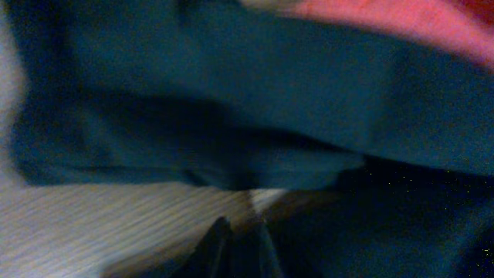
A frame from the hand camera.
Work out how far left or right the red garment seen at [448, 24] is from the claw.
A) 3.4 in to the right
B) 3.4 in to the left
A)
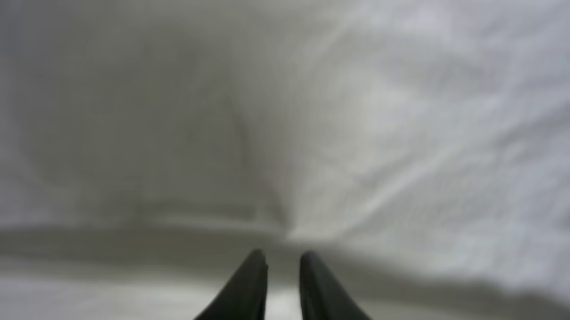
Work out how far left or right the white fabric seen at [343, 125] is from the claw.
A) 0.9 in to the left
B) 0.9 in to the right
B)
